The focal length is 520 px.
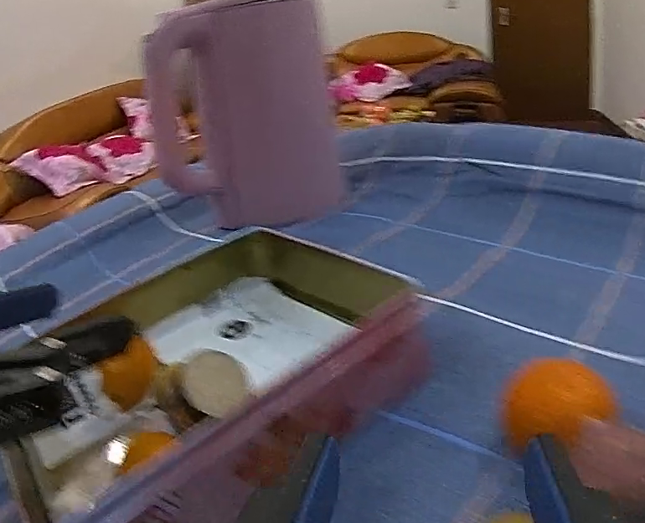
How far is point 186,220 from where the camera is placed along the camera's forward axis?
51.7cm

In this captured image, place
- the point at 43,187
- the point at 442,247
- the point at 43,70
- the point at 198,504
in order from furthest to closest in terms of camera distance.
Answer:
the point at 43,70
the point at 43,187
the point at 442,247
the point at 198,504

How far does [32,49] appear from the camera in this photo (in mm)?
2635

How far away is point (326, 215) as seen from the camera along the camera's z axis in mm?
472

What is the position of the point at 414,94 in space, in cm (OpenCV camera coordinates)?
(58.4, -114.6, 333.6)

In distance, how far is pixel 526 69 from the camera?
3897mm

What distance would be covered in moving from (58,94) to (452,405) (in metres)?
3.419

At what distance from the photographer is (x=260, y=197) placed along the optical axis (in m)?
0.465

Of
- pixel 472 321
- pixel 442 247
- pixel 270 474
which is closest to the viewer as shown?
pixel 270 474

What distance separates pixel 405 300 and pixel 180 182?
278 mm

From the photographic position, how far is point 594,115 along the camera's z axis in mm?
3901

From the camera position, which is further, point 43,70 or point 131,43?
point 131,43

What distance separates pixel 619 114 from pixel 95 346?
4.060 metres

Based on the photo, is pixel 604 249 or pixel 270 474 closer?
pixel 270 474

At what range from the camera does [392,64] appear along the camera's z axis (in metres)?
3.710

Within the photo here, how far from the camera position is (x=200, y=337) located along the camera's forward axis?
0.311 m

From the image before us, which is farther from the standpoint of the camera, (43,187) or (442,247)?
(43,187)

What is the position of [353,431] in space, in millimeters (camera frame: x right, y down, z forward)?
(12, 75, 219)

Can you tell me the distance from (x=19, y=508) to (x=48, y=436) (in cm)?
11.3

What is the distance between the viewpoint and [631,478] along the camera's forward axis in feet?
0.390

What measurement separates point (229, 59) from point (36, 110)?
2.974 metres

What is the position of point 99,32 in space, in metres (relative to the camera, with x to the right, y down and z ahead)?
(-1.665, -1.641, 3.192)

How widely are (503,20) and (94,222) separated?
4169 mm
